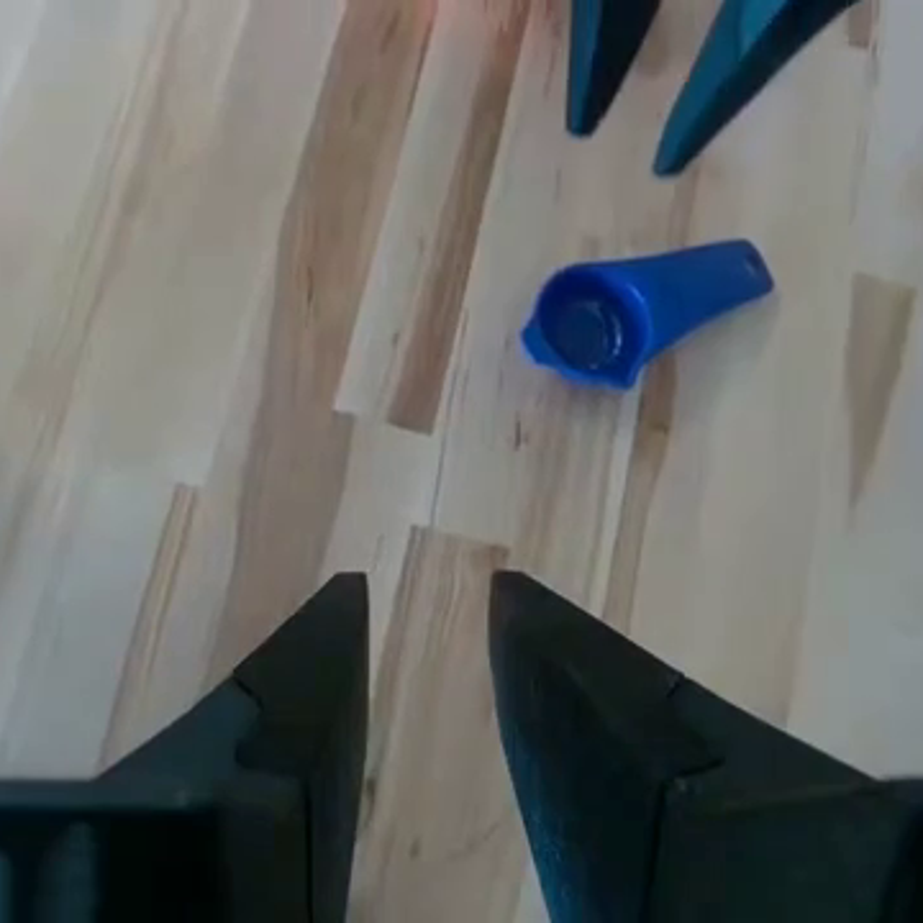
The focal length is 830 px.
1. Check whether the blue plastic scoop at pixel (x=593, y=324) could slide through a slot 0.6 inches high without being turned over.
No.
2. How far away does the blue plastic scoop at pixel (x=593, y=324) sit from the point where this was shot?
14.6 inches.
